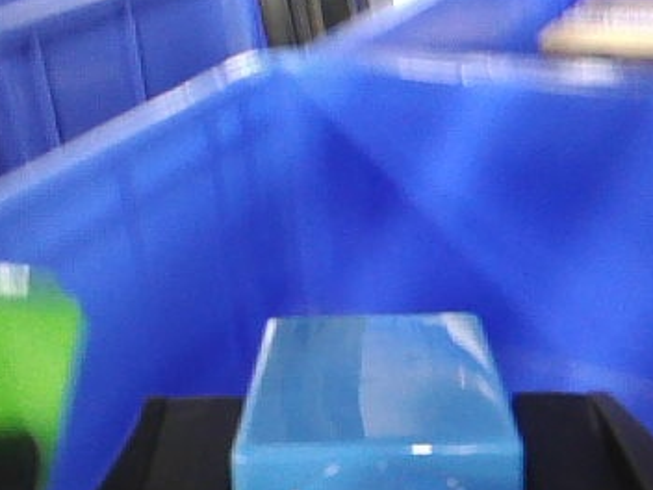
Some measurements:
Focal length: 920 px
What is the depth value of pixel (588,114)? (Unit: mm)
412 millimeters

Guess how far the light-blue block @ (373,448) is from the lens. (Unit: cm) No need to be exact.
9 centimeters

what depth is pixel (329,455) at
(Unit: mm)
91 millimeters

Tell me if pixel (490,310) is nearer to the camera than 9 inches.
nope

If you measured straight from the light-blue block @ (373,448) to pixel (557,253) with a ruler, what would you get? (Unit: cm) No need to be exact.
38 centimeters

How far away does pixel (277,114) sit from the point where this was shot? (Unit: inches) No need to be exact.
19 inches

